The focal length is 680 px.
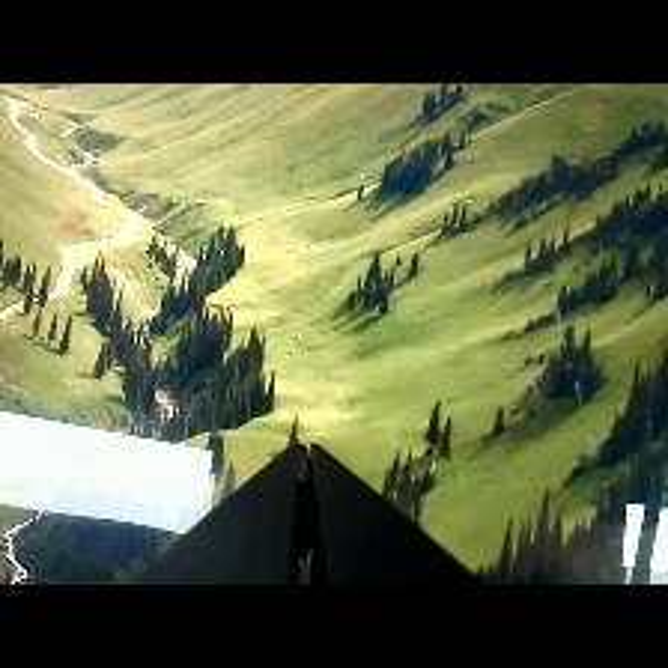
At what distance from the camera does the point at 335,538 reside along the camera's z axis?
0.115 meters

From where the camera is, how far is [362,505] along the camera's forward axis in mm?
127

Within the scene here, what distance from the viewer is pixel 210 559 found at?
0.106m

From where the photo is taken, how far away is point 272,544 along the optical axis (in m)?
0.113

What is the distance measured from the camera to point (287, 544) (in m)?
0.123

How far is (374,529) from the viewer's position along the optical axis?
0.116 metres

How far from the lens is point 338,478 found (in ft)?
0.460
